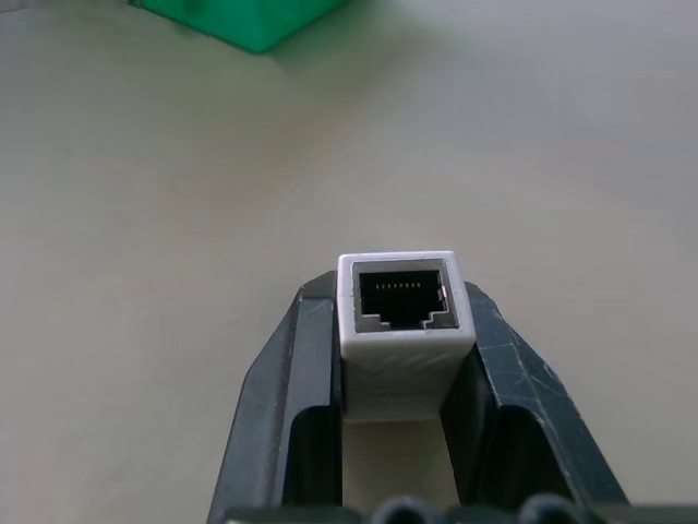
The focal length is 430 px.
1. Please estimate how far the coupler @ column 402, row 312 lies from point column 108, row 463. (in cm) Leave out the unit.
6.9
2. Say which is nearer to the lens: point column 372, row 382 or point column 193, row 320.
point column 372, row 382
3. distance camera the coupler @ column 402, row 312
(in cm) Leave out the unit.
7.7
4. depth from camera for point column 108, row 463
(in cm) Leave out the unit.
8.8
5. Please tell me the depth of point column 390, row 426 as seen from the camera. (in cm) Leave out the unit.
8.5
